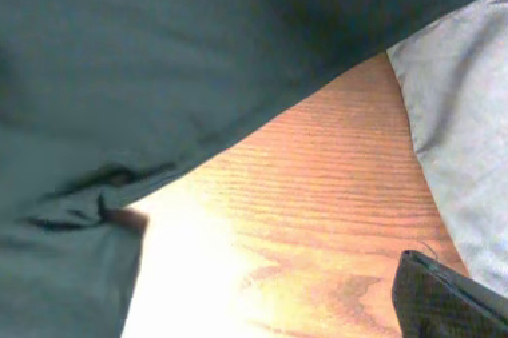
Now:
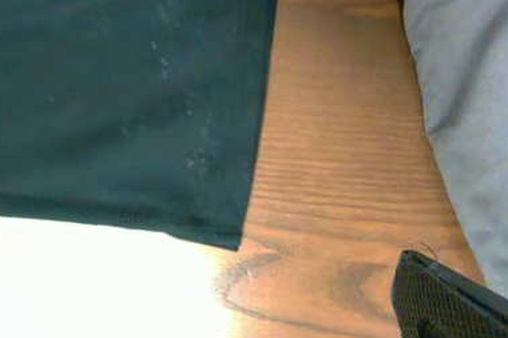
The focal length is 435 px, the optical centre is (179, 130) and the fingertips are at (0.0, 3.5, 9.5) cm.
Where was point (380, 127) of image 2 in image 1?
[372, 147]
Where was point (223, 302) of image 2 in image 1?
[227, 312]
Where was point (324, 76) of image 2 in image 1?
[319, 101]
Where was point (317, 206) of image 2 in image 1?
[316, 220]
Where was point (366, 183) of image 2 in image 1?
[361, 199]
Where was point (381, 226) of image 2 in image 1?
[377, 240]
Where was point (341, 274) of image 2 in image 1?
[341, 286]
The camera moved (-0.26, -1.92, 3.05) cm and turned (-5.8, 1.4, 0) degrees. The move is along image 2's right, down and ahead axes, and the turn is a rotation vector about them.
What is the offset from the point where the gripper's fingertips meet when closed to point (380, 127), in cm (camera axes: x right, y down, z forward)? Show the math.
In image 1: (372, 147)
Lens distortion: small
Without the rotation = (372, 147) rotated by (5.8, -1.4, 0) degrees = (360, 103)
Parallax in y = 103 - 127 = -24 px
Pixels from centre = 103 - 130 = -27 px
Depth = (focal length * move down - pixels from centre * move ahead) / parallax = (435 * (-1.92) - (-27) * 3.05) / (-24) = (-835.2 - (-82.35)) / (-24) = -752.85 / (-24) = 31.4 cm
Right of the camera = (x - centre x) * depth / focal length = (380 - 179) * 31.4 / 435 = 14.5 cm
Down from the camera = (y - centre y) * depth / focal length = (127 - 130) * 31.4 / 435 = -0.2 cm
From the fingertips = (right, down, depth) - fingertips = (14.5, -0.2, 31.4) - (0.0, 3.5, 9.5) = (14.5, -3.7, 21.9) cm
Would the fingertips close on that exact spot? no
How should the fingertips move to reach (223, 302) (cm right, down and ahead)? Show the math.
In image 1: (227, 312)
Lens distortion: small
Without the rotation = (227, 312) rotated by (5.8, -1.4, 0) degrees = (215, 262)
Parallax in y = 262 - 302 = -40 px
Pixels from centre = 262 - 130 = 132 px
Depth = (focal length * move down - pixels from centre * move ahead) / parallax = (435 * (-1.92) - 132 * 3.05) / (-40) = (-835.2 - 402.6) / (-40) = -1237.8 / (-40) = 30.9 cm
Right of the camera: about 3.2 cm
Down from the camera: about 12.4 cm
From the fingertips = (right, down, depth) - fingertips = (3.2, 12.4, 30.9) - (0.0, 3.5, 9.5) = (3.2, 8.9, 21.4) cm
Would the fingertips close on that exact spot? no
